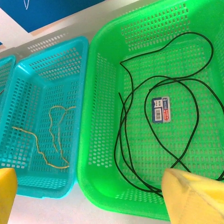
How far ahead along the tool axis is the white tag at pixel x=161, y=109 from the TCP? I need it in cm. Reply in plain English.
Estimated 26.3 centimetres.
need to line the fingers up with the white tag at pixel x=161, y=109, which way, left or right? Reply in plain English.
The white tag at pixel x=161, y=109? right.
